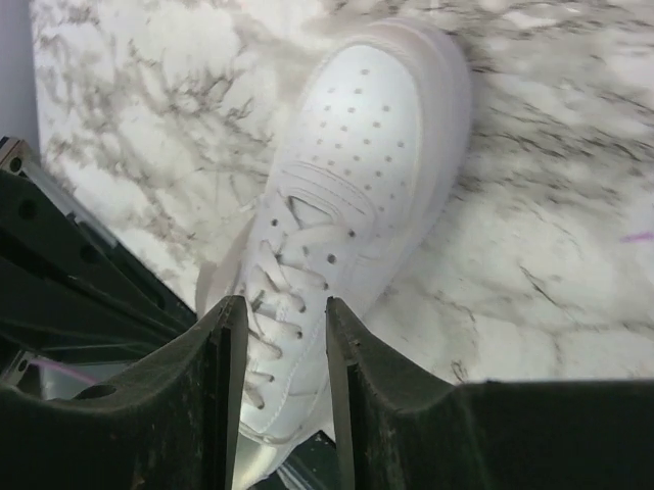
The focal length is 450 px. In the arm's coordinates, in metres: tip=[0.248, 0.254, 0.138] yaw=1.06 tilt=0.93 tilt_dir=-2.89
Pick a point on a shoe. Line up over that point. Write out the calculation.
Shoe: pixel (369, 158)
Where the gripper would land: (451, 239)
Offset right in the image ≈ -0.013 m
Offset up in the image ≈ 0.044 m
Image right, in the arm's axes = (cos(yaw), sin(yaw)) = (cos(1.06), sin(1.06)) = (0.489, 0.872)
Image up, in the arm's axes = (-sin(yaw), cos(yaw)) = (-0.872, 0.489)
Move = offset right × image right + offset up × image up = -0.013 × (0.489, 0.872) + 0.044 × (-0.872, 0.489) = (-0.045, 0.010) m
Target = tip + move = (0.248, 0.254) + (-0.045, 0.010) = (0.203, 0.264) m
Distance to move = √((-0.045)² + 0.010²) = 0.046 m
Lined up to begin with (within 0.02 m)? 0.046 ≥ 0.02, so no
